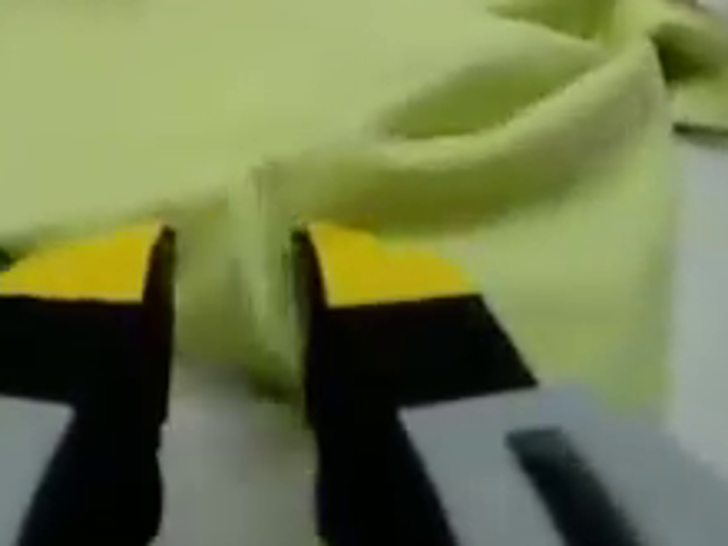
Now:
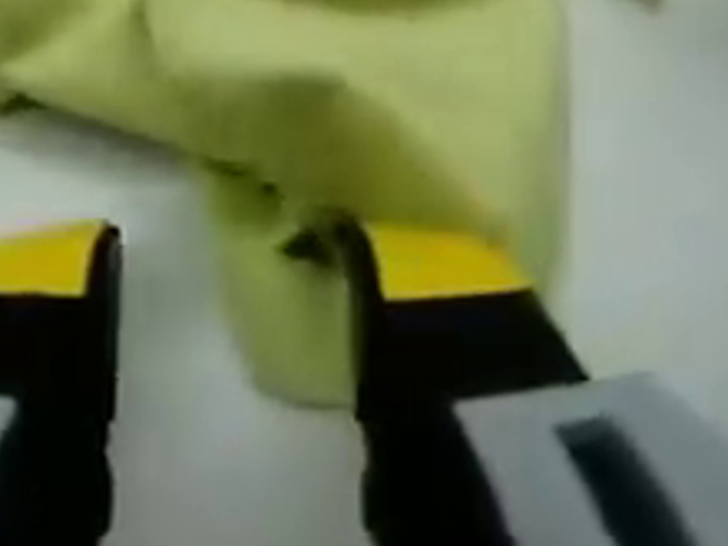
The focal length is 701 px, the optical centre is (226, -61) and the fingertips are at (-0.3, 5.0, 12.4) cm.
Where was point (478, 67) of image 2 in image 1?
[592, 272]
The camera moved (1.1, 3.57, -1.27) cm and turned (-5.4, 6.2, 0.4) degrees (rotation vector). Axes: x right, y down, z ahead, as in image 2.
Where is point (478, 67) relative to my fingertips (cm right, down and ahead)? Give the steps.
In image 1: (592, 272)
Lens distortion: too large to triangulate
Depth by eye: about 14.5 cm
Right of the camera: about 5.5 cm
Down from the camera: about 2.8 cm
Offset = (right, down, depth) - fingertips = (5.5, 2.8, 14.5) - (-0.3, 5.0, 12.4) = (5.8, -2.2, 2.1) cm
Between the fingers? no
